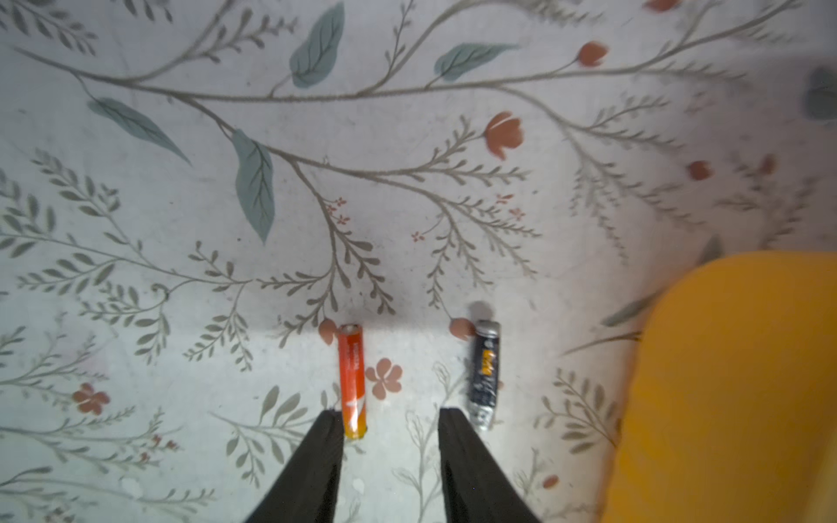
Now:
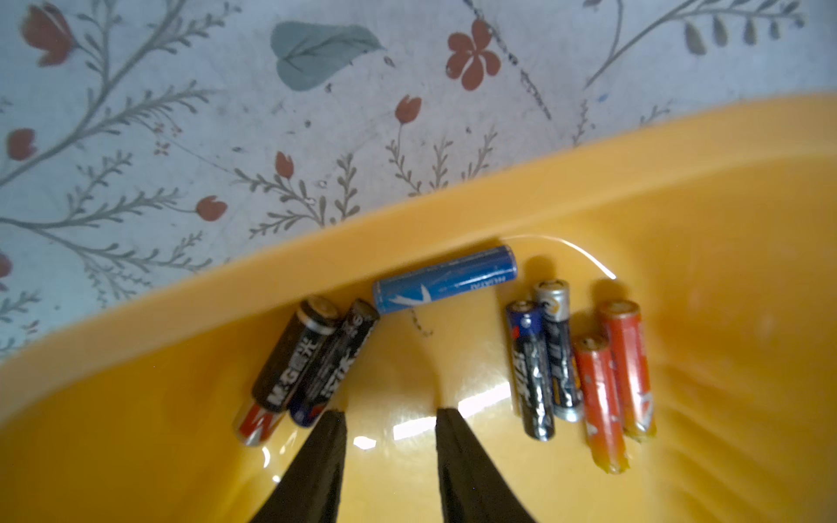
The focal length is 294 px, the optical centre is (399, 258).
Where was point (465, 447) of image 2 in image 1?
on the gripper
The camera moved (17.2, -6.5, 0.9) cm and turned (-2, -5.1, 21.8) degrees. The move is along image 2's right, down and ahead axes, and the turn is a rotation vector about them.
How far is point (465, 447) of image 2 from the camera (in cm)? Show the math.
Match in image 1: it moves with the camera, so can't triangulate
Depth by eye ≈ 7.3 cm
